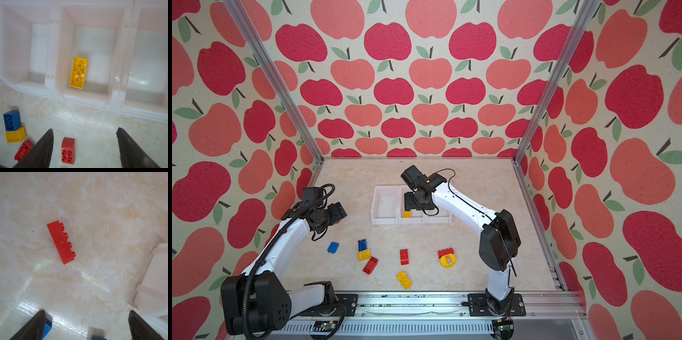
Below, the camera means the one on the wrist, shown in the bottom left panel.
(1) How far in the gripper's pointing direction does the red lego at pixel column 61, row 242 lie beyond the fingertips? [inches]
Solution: 3.6
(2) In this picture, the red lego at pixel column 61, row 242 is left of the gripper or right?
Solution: left
